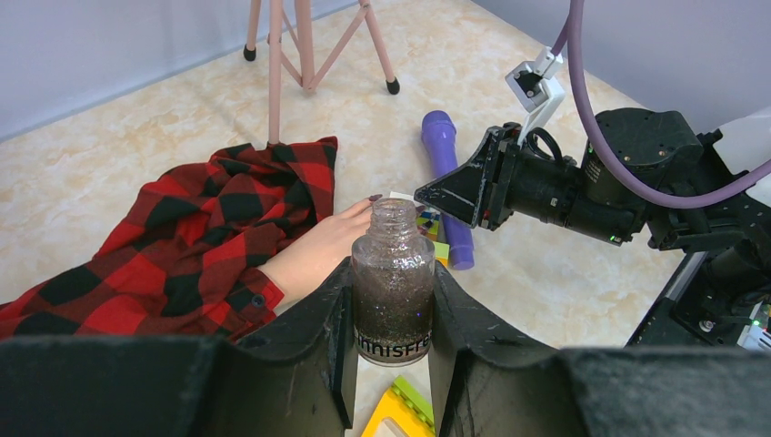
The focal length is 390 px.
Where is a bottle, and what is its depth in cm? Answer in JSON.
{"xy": [392, 259], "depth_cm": 10.2}
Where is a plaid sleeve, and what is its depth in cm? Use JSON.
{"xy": [169, 279], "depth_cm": 34.4}
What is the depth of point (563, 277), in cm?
48.0
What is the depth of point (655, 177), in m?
0.27
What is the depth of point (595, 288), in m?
0.48
